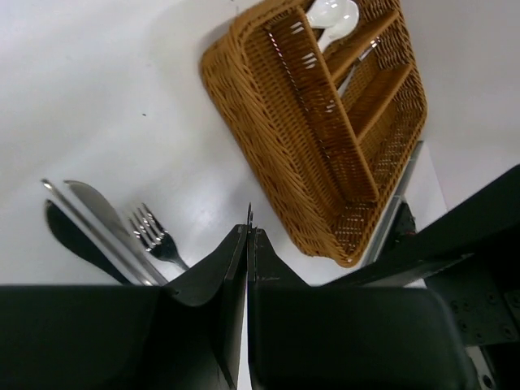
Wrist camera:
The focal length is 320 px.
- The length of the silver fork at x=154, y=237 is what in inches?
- 2.4 in
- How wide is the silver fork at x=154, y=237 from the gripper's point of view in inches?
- 0.9 in
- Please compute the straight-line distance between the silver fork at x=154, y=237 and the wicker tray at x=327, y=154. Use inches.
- 10.1 in
